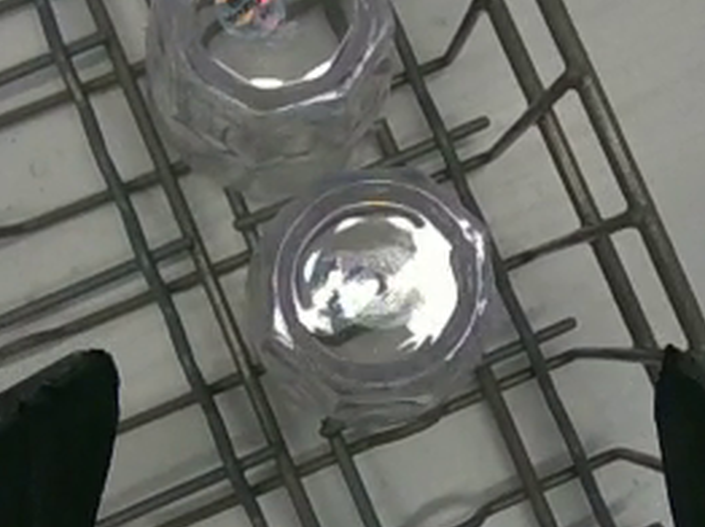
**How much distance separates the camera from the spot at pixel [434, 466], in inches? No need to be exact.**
Approximately 11 in

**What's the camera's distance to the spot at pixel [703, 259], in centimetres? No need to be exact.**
Approximately 29 cm

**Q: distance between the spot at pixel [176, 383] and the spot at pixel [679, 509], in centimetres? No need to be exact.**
Approximately 17 cm

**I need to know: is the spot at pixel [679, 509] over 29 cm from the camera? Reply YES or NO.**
NO

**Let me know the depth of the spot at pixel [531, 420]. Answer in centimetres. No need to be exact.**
Approximately 28 cm

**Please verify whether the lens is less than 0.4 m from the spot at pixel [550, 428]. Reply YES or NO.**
YES

